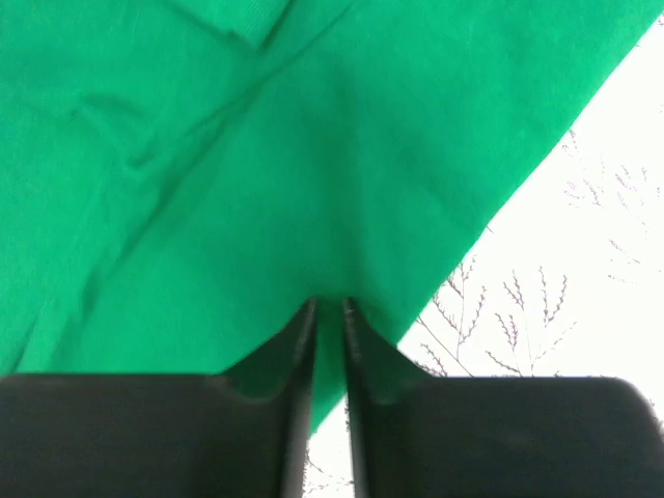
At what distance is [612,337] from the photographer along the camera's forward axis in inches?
6.18

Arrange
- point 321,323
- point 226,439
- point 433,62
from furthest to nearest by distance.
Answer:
1. point 321,323
2. point 433,62
3. point 226,439

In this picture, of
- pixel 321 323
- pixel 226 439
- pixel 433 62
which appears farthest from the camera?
pixel 321 323

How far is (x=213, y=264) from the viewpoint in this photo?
0.15m

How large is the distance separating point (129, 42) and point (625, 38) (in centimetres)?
15.8

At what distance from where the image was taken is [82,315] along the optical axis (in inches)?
6.07

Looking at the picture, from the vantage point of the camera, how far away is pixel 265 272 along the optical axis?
14.9 cm

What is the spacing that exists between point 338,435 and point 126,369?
0.09 meters

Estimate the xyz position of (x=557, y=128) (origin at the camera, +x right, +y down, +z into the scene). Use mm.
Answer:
(76, -42, 136)

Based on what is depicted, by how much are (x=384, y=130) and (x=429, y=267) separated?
0.168 ft

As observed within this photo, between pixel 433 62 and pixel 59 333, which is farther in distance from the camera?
pixel 59 333

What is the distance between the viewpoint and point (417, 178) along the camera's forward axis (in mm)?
139

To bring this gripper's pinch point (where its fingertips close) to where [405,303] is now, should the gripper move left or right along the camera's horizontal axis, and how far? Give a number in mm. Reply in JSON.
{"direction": "right", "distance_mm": 29}

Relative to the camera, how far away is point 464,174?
140 millimetres

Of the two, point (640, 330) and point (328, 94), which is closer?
point (328, 94)

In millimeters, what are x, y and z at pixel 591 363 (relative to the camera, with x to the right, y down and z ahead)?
(103, 44, 160)

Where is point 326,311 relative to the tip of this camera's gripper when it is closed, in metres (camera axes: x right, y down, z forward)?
(-0.001, 0.002, 0.002)

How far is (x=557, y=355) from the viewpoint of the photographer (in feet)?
0.52

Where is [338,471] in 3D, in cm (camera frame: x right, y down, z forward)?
(0.3, 9.5, 17.7)

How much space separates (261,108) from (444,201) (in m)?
0.07

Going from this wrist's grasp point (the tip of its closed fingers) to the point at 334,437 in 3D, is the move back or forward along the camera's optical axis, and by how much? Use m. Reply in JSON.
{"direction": "forward", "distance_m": 0.023}

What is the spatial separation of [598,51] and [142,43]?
0.479 feet

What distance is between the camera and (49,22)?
5.06 inches

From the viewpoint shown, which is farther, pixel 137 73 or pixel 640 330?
pixel 640 330

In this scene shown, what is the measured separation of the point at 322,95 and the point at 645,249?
0.13m

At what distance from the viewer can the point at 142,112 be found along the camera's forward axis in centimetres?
13.6

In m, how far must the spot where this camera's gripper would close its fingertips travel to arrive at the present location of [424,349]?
0.04
